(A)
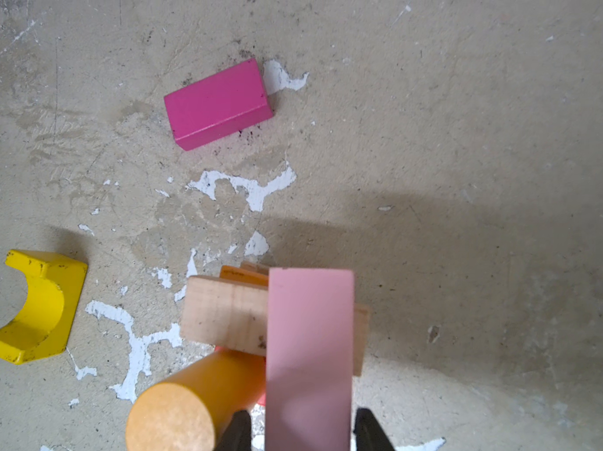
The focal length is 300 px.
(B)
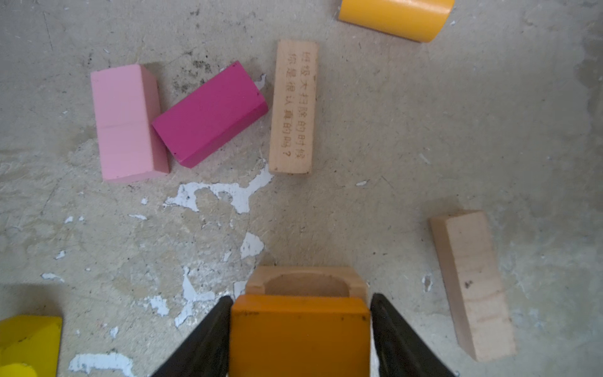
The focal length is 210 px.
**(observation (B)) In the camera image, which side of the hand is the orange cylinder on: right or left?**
right

